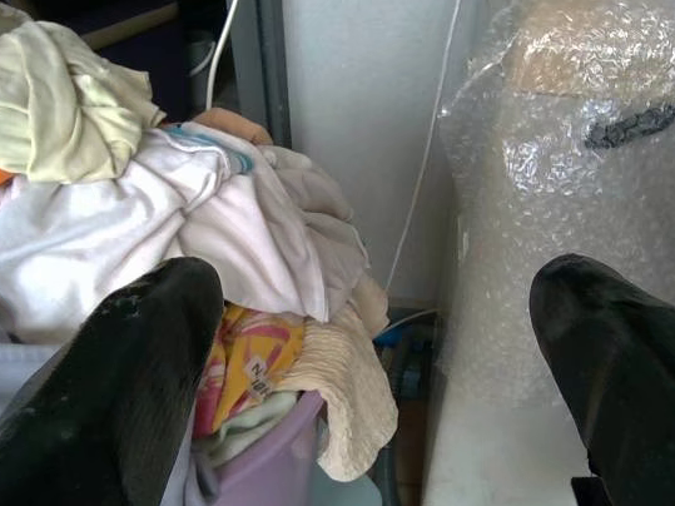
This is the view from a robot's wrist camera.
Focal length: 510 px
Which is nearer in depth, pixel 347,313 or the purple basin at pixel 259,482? The purple basin at pixel 259,482.
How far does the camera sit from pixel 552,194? About 35.3 centimeters.
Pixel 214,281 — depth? About 10.5 centimeters.
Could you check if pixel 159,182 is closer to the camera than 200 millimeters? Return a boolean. False
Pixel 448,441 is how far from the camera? About 58.8 centimeters.
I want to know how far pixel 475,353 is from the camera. About 44.6 centimeters.
